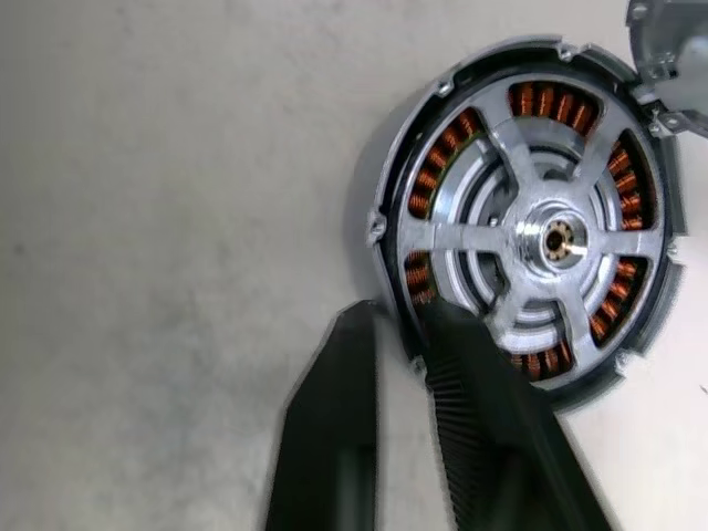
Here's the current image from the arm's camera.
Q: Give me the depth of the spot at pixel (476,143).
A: 11.2 centimeters
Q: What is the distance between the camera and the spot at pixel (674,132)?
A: 12.4 centimeters
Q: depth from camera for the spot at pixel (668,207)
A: 12.5 centimeters
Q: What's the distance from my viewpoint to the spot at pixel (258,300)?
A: 11.4 centimeters
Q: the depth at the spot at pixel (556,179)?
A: 11.5 centimeters
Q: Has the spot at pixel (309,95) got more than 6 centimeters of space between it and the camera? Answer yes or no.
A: yes
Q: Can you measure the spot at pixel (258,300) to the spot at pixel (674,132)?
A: 12.6 centimeters
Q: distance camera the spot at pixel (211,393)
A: 11.3 centimeters
